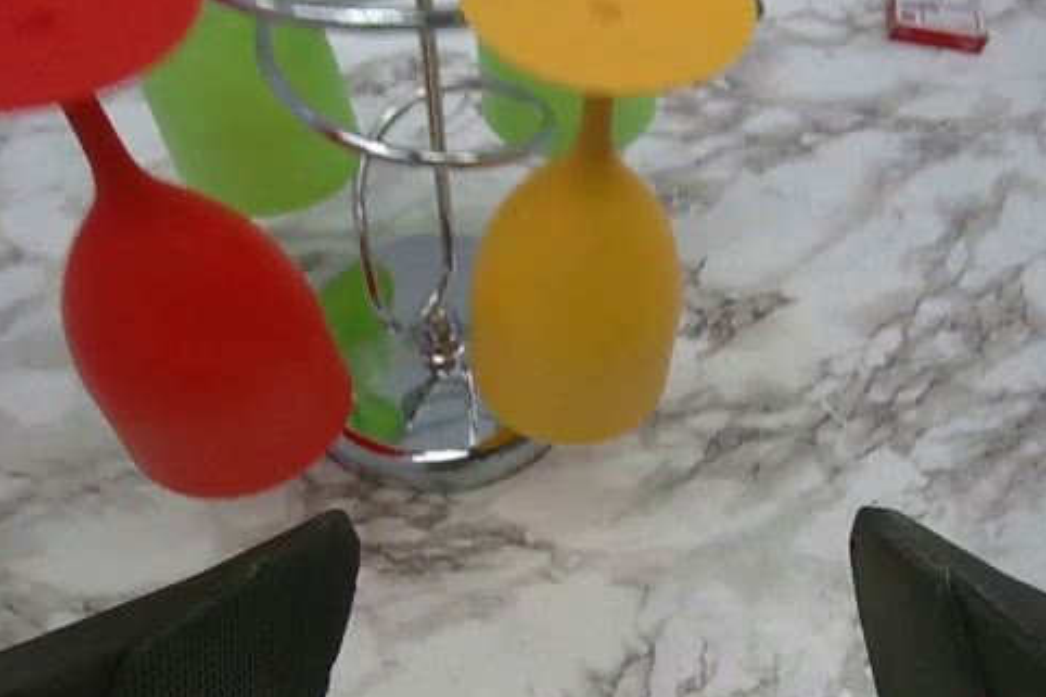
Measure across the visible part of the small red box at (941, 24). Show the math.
True span ≈ 7.4 cm
Edge pixels: (887, 15), (987, 32)
Apparent span = sqrt((987 - 887)^2 + (32 - 15)^2) = 101 px
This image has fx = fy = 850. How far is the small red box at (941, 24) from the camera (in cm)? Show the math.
Depth = focal length * true span / apparent span = 850 * 7.4 / 101 = 62.3 cm
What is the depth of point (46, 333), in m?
0.419
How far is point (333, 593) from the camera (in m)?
0.136
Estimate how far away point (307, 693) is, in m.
0.124
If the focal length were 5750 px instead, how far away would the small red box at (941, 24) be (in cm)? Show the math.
Depth = focal length * true span / apparent span = 5750 * 7.4 / 101 = 421.3 cm
